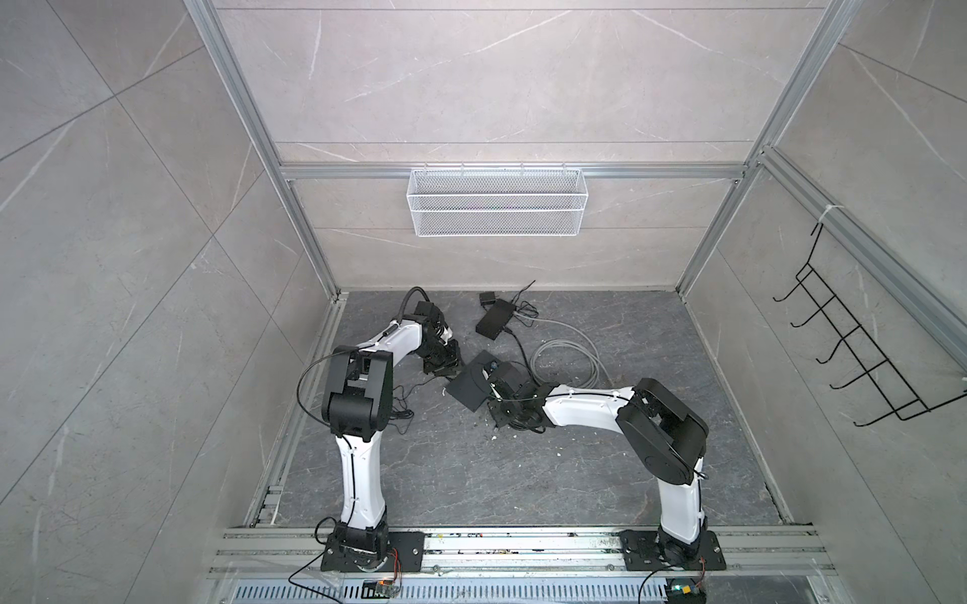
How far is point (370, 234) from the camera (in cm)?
110.4
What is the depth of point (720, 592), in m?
0.708
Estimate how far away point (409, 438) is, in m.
0.908
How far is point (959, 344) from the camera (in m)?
0.514
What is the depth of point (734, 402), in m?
1.028
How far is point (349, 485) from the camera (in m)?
0.611
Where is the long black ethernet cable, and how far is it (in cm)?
(504, 327), 112.2 cm
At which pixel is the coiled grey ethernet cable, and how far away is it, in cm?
(595, 358), 104.4 cm
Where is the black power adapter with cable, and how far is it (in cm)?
(487, 298), 120.0 cm
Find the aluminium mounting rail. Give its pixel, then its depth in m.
(240, 552), 0.757 m
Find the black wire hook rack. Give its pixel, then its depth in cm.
(905, 403), 59.2 cm
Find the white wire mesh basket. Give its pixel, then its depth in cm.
(437, 209), 95.9 cm
